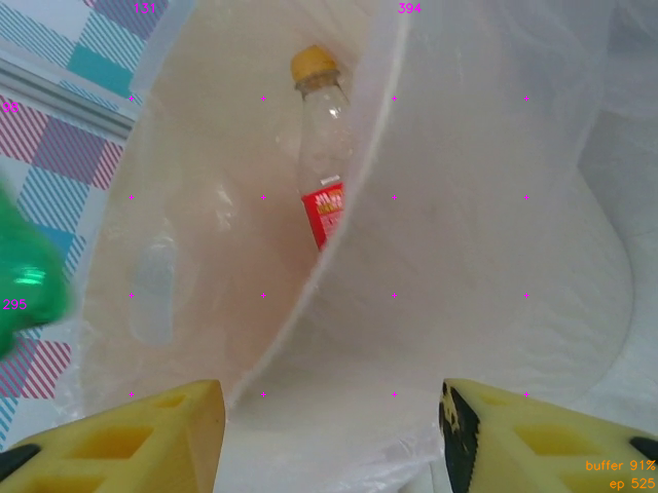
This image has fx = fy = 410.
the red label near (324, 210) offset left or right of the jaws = 0.1 inches left
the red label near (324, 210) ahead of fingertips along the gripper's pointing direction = 6.9 inches
